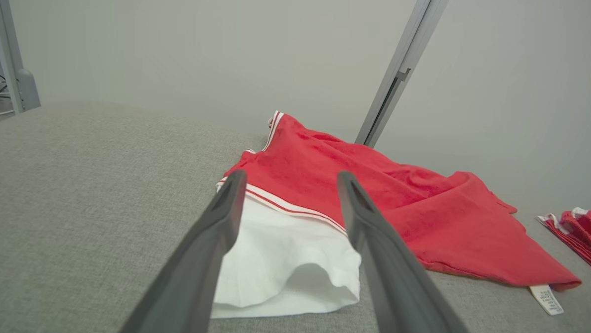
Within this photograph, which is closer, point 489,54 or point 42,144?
point 42,144

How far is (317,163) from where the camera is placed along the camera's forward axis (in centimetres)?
30.4

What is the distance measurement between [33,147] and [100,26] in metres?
0.52

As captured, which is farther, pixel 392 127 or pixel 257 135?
pixel 392 127

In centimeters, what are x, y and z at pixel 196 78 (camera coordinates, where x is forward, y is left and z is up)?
(65.9, 26.9, 23.9)

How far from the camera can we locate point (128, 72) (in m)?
0.66

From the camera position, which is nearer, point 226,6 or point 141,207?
point 141,207

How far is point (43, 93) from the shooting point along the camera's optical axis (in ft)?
2.31

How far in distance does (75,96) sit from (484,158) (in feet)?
4.18

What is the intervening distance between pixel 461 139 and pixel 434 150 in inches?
3.18

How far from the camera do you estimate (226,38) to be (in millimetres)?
600

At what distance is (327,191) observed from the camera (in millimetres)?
278

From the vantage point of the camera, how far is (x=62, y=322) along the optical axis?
0.452 feet

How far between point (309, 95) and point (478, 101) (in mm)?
475

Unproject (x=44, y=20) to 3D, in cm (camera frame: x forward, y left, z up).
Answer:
(58.8, 65.1, 37.8)

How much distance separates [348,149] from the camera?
0.36 meters

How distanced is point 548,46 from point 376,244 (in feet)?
2.85

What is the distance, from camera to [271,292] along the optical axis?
17.4cm

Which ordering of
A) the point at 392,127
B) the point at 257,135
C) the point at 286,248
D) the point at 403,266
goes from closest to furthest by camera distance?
the point at 403,266 < the point at 286,248 < the point at 257,135 < the point at 392,127

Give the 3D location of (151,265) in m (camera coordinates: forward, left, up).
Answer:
(0.179, 0.106, -0.073)

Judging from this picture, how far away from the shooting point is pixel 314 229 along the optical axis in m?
0.22

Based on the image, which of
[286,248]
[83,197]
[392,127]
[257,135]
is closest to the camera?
[286,248]

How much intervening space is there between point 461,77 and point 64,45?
3.514ft
